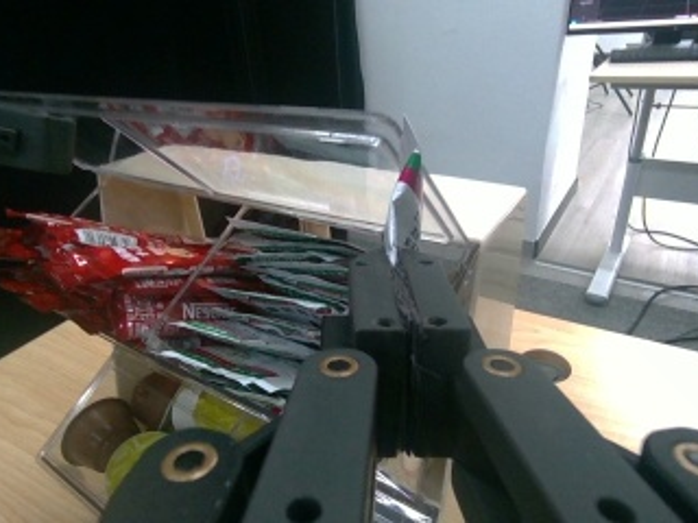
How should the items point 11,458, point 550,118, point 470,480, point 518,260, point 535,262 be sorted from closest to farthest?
1. point 470,480
2. point 518,260
3. point 11,458
4. point 550,118
5. point 535,262

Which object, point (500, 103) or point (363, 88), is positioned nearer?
point (500, 103)

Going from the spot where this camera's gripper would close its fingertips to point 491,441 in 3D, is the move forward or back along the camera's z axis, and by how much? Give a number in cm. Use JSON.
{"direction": "back", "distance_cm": 5.5}

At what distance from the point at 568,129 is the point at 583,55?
0.925 ft

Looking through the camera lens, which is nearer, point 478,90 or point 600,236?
point 478,90

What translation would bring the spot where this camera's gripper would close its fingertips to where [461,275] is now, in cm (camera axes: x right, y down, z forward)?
(3.6, -0.1, 7.6)

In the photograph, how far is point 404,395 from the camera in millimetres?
80

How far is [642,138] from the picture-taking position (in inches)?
63.41

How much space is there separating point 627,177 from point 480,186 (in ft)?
5.754

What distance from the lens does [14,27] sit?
3.123 ft

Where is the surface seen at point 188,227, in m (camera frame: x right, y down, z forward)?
(-0.130, -0.027, 0.386)

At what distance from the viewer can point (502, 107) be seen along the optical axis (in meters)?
1.710

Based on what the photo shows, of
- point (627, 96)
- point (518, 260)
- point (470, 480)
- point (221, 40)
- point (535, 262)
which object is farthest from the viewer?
point (627, 96)

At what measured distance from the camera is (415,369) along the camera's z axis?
78 millimetres

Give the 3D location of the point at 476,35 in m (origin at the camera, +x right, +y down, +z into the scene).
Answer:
(0.445, -0.786, 1.642)

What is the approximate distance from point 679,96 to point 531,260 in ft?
2.560

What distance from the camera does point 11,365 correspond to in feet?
1.780

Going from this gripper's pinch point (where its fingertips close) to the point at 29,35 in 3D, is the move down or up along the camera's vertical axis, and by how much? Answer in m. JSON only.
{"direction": "up", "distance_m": 0.476}

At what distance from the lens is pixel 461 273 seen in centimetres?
18.9

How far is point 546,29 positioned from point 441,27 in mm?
357

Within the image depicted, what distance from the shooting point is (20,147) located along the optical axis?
19.8 cm

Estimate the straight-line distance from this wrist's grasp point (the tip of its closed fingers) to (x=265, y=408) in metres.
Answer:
0.103

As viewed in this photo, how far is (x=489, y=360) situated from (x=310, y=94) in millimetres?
1658

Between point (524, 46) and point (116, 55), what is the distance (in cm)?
125.6

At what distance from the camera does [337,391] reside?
6.2cm

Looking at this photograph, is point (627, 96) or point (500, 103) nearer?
point (500, 103)

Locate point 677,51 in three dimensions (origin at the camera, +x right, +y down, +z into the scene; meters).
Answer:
(0.980, -0.629, 1.400)
